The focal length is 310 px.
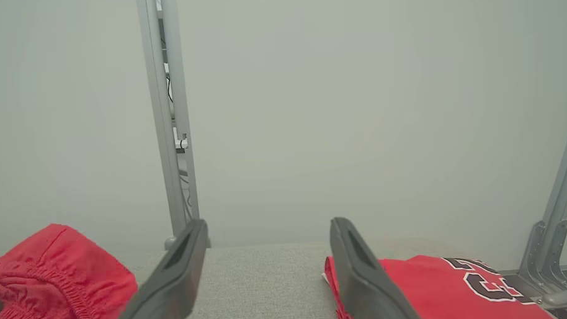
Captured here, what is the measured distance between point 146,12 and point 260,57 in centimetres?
24.4

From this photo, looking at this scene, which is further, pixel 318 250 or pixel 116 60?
pixel 116 60

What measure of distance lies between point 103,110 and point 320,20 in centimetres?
49.6

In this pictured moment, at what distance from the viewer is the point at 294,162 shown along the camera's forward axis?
0.727 m

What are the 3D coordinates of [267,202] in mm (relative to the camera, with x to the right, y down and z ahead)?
(-40, 106, 742)

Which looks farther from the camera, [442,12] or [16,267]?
[442,12]

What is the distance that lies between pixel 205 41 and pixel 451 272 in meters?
0.605

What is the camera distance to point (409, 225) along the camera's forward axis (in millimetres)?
778

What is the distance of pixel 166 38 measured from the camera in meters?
0.661

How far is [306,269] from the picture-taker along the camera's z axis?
0.388 metres

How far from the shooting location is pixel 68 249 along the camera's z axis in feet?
0.839

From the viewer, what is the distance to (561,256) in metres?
0.807

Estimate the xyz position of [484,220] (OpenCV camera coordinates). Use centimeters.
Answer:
(51.0, 15.6, 79.0)

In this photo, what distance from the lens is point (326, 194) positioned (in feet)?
2.454

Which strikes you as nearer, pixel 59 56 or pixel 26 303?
pixel 26 303

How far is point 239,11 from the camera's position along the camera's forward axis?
659 millimetres

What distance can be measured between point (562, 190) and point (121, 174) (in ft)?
3.497
